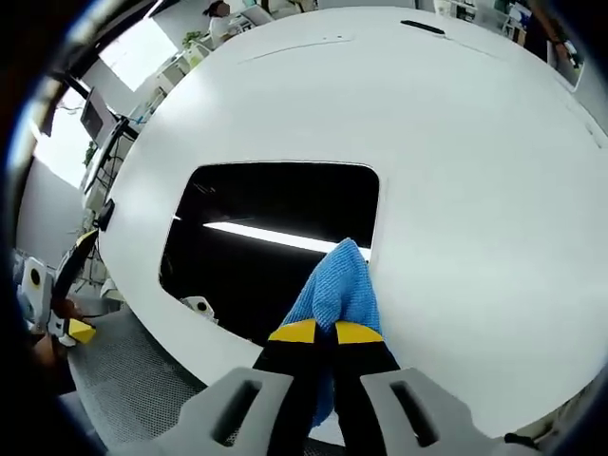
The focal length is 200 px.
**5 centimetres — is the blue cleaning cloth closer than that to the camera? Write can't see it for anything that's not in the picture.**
No.

